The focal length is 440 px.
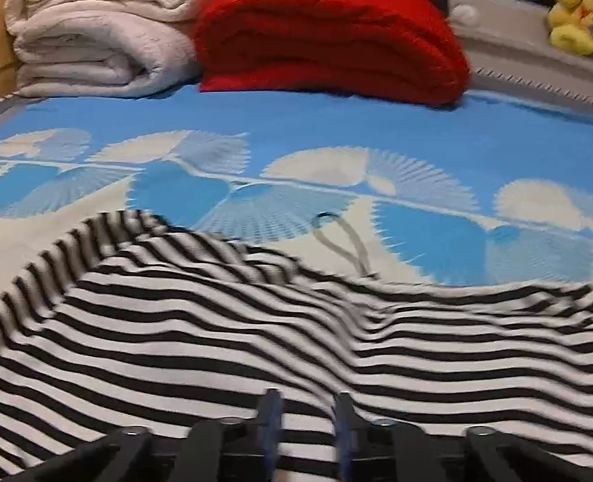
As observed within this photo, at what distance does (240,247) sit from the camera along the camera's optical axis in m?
0.349

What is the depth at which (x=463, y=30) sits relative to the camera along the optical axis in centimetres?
118.2

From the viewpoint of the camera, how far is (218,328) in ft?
0.824

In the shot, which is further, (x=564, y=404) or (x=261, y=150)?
(x=261, y=150)

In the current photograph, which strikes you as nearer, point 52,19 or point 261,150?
point 261,150

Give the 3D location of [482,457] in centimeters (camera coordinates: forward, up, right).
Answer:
(7.1, -4.0, 3.6)

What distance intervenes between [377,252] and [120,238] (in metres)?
0.238

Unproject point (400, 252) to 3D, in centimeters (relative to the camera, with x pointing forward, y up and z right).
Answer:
(42.5, -1.0, 10.1)

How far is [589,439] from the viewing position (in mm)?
192

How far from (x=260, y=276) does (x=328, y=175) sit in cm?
28.0

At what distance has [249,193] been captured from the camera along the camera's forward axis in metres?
0.524

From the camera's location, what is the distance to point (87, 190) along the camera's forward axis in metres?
0.536

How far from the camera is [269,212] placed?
1.603ft

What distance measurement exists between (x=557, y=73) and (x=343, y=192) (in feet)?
3.560

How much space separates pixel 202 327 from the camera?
0.250 meters

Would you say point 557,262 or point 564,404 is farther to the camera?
point 557,262

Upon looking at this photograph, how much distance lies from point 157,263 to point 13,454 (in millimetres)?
167

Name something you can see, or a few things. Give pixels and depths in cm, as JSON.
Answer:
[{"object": "striped garment", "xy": [313, 339], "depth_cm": 25.4}, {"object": "bed", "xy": [372, 139], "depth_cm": 68.8}]
